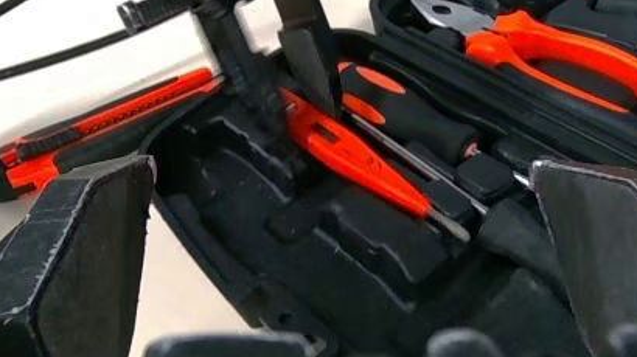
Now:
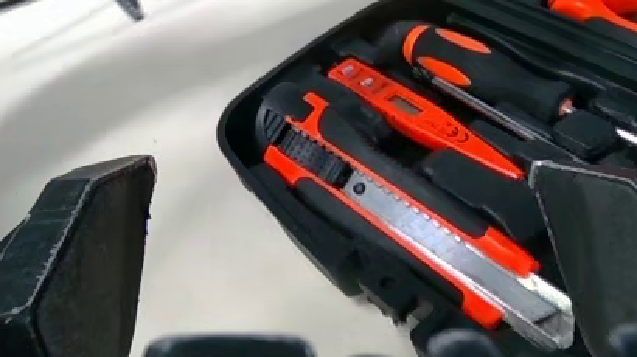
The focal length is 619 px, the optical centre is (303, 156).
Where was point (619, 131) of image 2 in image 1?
[516, 175]
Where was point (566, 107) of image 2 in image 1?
[470, 150]
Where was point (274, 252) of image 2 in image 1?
[185, 281]
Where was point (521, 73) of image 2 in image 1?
[431, 114]
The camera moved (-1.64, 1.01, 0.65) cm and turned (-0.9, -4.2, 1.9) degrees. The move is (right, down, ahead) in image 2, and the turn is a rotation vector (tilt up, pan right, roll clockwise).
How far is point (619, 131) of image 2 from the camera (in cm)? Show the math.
In image 1: (516, 175)
Lens distortion: small
With the camera's turn undone = (516, 175) rotated by (0.9, 4.2, -1.9) degrees = (568, 158)
Disparity in x = 568 − 619 = -51 px
Pixels from centre = 568 − 303 = 265 px
Depth = (focal length × move right − pixels from centre × move ahead) / disparity = (619 × (-1.64) − 265 × 0.65) / (-51) = (-1015.16 − 172.25) / (-51) = -1187.41 / (-51) = 23.3 cm
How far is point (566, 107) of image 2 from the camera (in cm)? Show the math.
In image 1: (470, 150)
Lens distortion: small
With the camera's turn undone = (470, 150) rotated by (0.9, 4.2, -1.9) degrees = (519, 134)
Disparity in x = 519 − 566 = -47 px
Pixels from centre = 519 − 303 = 216 px
Depth = (focal length × move right − pixels from centre × move ahead) / disparity = (619 × (-1.64) − 216 × 0.65) / (-47) = (-1015.16 − 140.4) / (-47) = -1155.56 / (-47) = 24.6 cm
